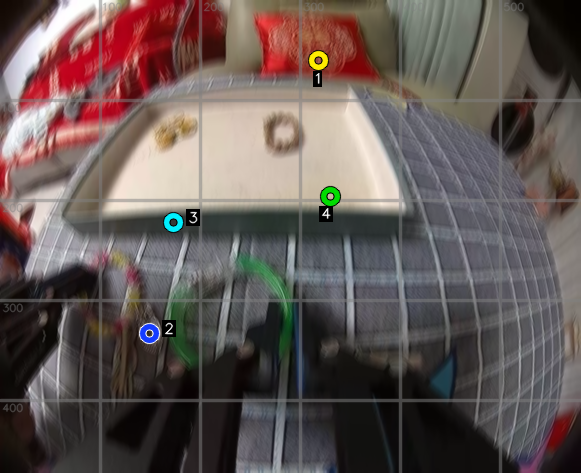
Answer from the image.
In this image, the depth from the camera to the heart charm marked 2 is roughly 12.0 cm.
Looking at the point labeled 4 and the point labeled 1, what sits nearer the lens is the point labeled 4.
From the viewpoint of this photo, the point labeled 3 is 13.6 cm away.
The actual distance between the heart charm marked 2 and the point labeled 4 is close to 16.7 cm.
